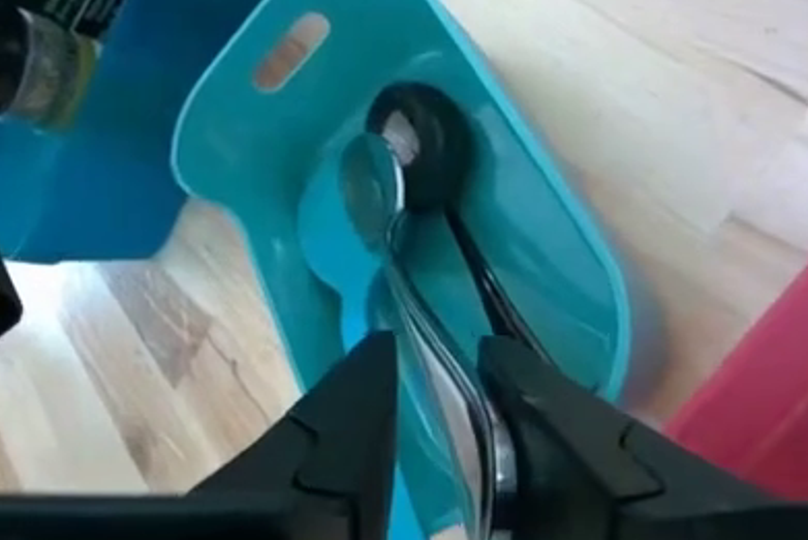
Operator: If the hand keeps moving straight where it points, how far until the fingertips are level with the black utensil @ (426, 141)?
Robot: Close to 111 mm.
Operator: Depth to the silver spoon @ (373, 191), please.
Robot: Its depth is about 210 mm.
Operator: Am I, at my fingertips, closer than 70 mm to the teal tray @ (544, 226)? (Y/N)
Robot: N
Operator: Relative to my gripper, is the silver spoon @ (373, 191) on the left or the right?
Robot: The silver spoon @ (373, 191)? left.
